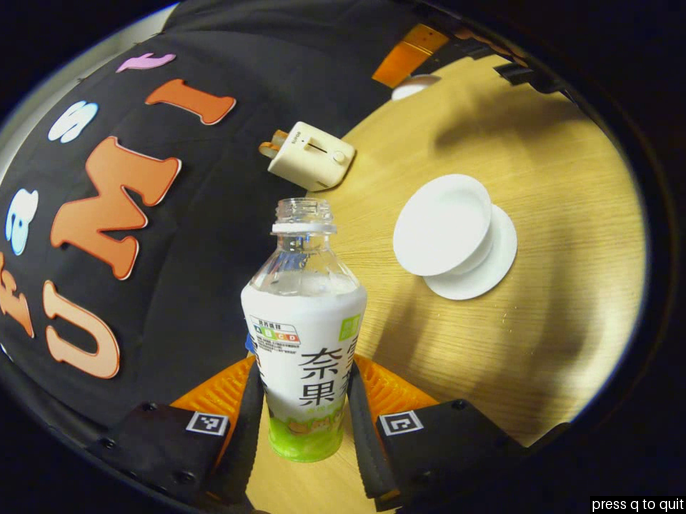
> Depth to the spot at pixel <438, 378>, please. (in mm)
148
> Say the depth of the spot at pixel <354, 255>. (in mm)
338
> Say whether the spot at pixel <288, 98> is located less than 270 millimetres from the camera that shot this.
no
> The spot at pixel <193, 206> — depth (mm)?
471
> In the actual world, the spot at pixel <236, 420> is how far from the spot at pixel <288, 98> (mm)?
723
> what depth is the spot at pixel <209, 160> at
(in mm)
487
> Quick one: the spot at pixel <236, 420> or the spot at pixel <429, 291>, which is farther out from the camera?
spot at pixel <429, 291>
